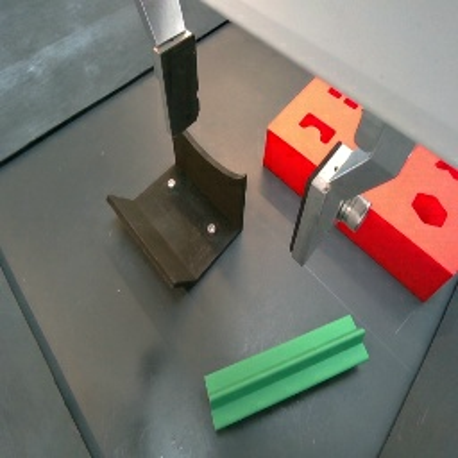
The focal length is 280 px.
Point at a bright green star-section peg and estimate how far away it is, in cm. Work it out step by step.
Position in the image: (287, 373)
Edges: (210, 403), (364, 337)
Size in pixels = √((364 − 210)² + (403 − 337)²) = 168 px
Actual size ≈ 14.9 cm
Depth = focal length × actual size ÷ size in pixels = 280 × 14.9 ÷ 168 = 24.8 cm
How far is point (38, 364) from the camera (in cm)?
26.2
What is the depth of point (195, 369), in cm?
27.2
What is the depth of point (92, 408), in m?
0.256
